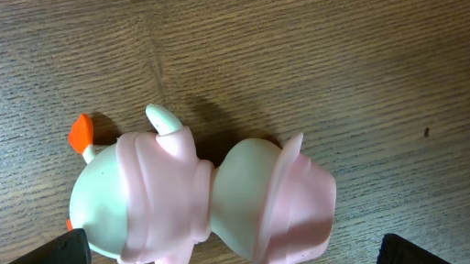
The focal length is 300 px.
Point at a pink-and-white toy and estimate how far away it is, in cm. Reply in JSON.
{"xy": [153, 197], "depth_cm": 10.8}
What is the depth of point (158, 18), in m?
0.14
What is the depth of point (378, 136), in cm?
16.3
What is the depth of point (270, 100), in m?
0.15
